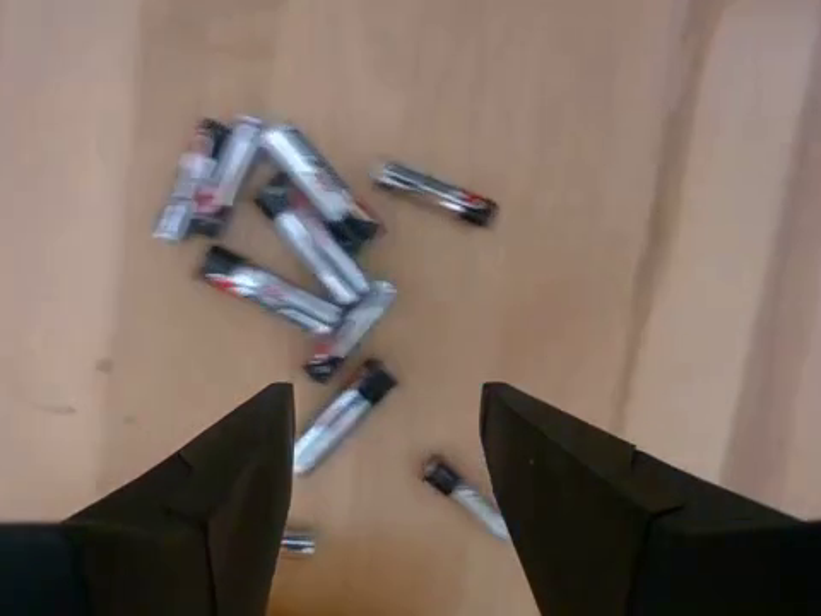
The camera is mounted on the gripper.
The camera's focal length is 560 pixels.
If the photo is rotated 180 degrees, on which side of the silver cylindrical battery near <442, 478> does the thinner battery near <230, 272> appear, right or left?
right

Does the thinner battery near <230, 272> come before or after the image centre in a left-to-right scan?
before

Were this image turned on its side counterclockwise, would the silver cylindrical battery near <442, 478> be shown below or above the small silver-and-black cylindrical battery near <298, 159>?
above

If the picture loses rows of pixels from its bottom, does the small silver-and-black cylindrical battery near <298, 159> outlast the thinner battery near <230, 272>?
yes

